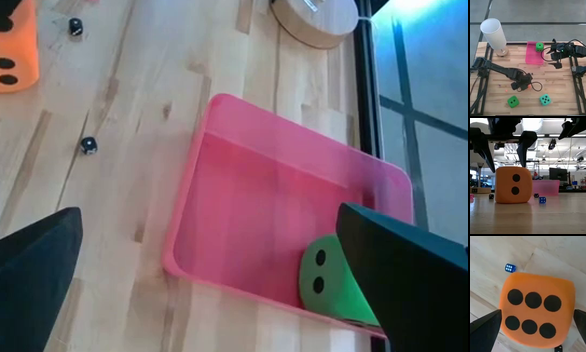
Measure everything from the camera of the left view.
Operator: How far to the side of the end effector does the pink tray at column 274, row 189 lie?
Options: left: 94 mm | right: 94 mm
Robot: right: 94 mm
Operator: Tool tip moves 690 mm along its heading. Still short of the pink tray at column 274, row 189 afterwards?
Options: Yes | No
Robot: No
